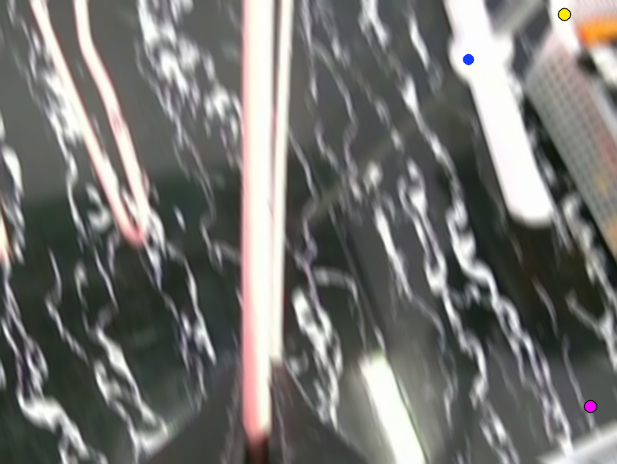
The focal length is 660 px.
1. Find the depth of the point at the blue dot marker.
66.9 cm
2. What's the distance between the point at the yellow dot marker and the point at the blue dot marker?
9.5 cm
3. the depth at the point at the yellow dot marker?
60.8 cm
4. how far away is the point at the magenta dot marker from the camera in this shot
60.2 cm
